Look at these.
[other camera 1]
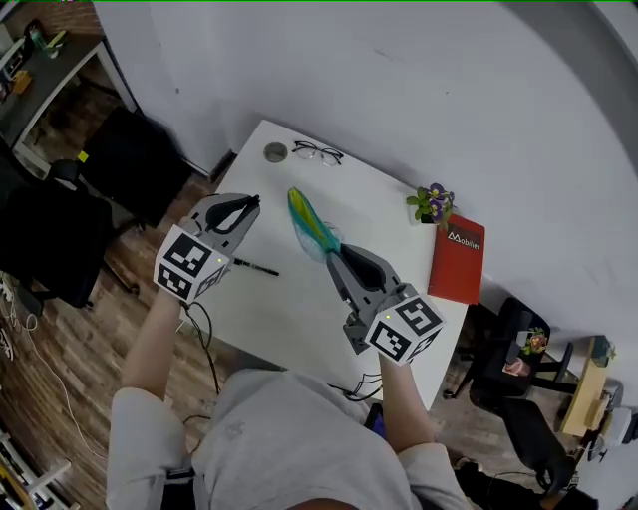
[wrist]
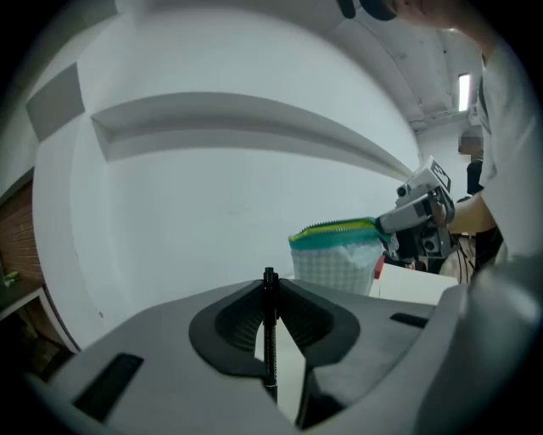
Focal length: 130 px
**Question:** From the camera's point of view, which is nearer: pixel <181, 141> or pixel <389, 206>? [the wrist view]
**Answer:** Pixel <181, 141>.

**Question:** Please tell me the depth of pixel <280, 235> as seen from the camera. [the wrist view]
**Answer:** 24.6 in.

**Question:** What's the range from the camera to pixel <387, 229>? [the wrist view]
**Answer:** 5.1 in.

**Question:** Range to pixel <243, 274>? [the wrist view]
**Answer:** 21.9 in.

